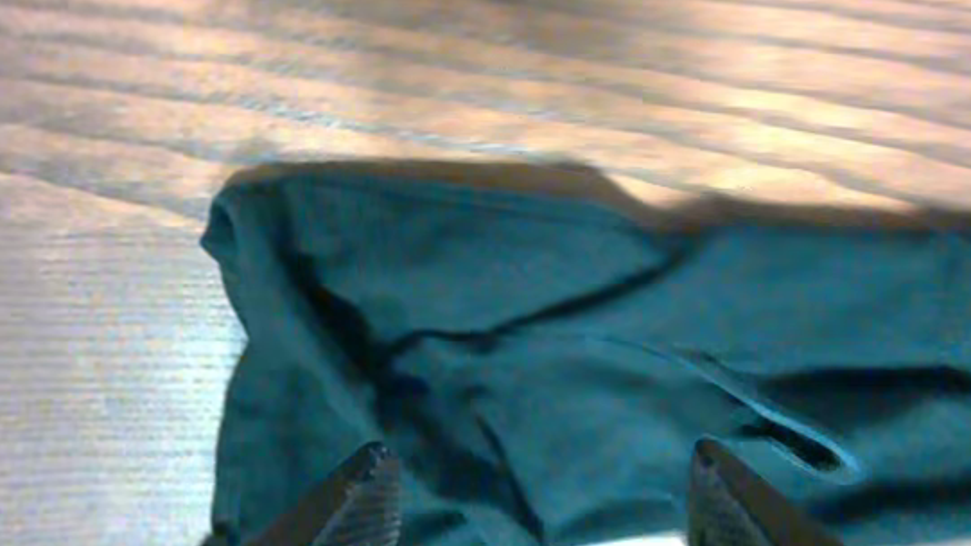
(1) how much do we shift the wrist sideways to center the fingers on the dark garment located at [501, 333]
Solution: 0.009 m to the left
(2) The dark garment: still ahead of the fingertips after they advance 0.061 m in the direction they face? Yes or no?
Solution: Yes
